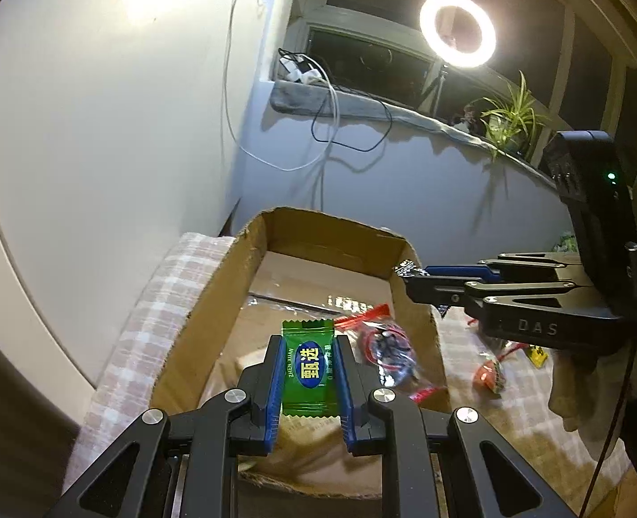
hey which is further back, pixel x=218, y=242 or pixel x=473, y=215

Pixel x=473, y=215 is deeper.

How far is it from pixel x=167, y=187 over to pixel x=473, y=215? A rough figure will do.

Roughly 804 mm.

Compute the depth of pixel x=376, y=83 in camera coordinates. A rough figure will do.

I'd estimate 1174 mm.

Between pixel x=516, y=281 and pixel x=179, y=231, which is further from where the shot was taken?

Farther: pixel x=179, y=231

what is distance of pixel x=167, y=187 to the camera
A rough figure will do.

278 mm from the camera.

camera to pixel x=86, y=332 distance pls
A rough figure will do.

Roughly 151 mm from the viewpoint.

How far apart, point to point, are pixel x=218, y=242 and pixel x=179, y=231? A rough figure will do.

Roughly 70 mm in a straight line.

